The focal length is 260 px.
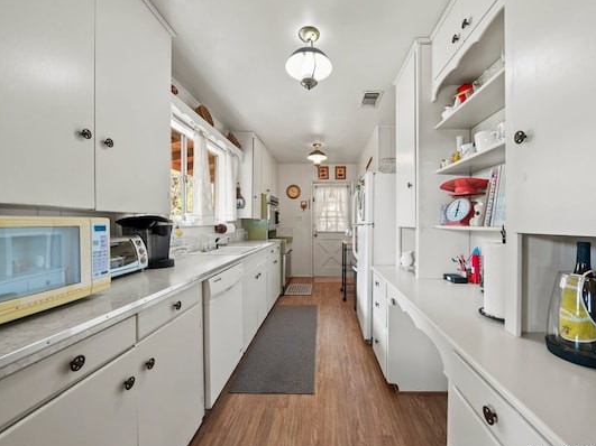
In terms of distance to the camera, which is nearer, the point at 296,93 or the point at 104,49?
the point at 104,49

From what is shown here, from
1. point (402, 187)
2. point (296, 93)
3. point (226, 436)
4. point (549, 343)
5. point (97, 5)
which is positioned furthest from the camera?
point (296, 93)

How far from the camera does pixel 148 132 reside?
162cm

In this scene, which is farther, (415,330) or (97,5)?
(415,330)

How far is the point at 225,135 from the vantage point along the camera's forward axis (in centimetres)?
369

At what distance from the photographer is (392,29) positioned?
64.4 inches

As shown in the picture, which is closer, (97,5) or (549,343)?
(549,343)

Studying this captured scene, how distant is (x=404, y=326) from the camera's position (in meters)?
1.81

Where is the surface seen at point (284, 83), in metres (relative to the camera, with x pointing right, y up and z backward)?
(-0.11, 1.29, -2.40)

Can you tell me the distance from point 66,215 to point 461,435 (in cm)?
196

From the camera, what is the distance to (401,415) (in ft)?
5.35

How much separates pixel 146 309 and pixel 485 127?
2028 mm

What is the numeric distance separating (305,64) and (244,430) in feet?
7.39

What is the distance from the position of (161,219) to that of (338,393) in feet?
5.50

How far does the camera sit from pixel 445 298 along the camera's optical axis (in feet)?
4.27

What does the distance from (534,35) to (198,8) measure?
1717 mm

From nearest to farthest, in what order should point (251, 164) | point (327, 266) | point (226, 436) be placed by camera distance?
point (226, 436) < point (251, 164) < point (327, 266)

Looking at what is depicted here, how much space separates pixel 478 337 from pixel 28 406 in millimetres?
1265

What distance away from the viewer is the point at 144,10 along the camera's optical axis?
5.02ft

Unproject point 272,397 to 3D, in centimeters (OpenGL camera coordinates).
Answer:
(-17, -121, -188)

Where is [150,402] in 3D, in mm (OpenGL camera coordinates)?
(-585, -726, -1135)

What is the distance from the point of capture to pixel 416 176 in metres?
1.74

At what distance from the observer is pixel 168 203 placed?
1822 mm
